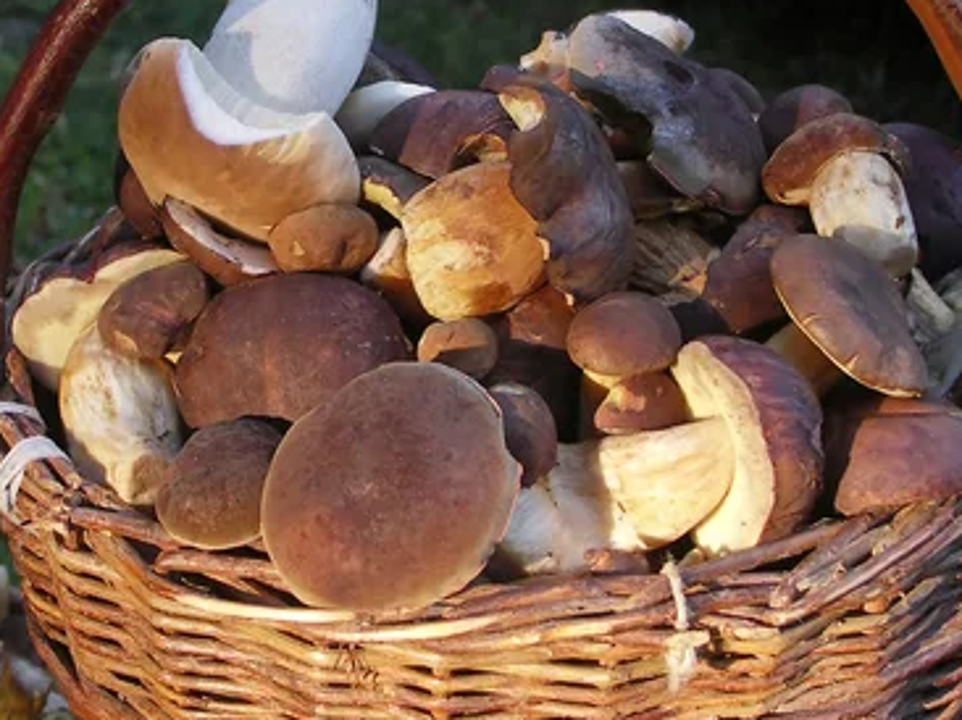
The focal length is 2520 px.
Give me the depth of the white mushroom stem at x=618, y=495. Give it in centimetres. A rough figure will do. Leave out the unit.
96
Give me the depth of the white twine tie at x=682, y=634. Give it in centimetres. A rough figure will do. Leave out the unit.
88
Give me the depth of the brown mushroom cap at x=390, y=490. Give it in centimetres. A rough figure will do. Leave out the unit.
90
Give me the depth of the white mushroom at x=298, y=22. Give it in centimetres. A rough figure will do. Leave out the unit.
106
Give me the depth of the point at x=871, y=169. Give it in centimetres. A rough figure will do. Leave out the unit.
102
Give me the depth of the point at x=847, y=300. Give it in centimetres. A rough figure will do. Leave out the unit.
94
